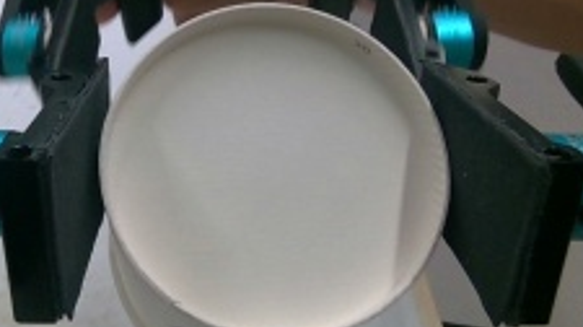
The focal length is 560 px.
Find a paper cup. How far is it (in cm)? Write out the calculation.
Pixel: (275, 167)
Endpoints: (166, 41), (356, 322)
Size in the image = √((356 − 166)² + (322 − 41)²) = 339 px
Physical size ≈ 4.5 cm
Distance = focal length × physical size ÷ size in the image = 560 × 4.5 ÷ 339 = 7.4 cm
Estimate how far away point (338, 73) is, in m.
0.08
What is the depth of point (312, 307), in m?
0.07
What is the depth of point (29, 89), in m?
0.39
